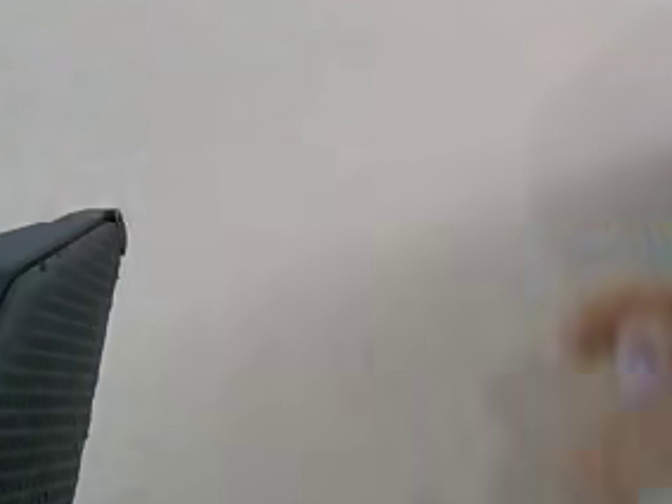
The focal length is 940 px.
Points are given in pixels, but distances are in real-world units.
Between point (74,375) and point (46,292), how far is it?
I get 0.5 in.
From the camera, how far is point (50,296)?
Depth: 3.2 in.
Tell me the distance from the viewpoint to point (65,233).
Maybe 3.6 in.
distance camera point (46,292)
3.2 in, roughly.
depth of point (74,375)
Maybe 3.5 in.
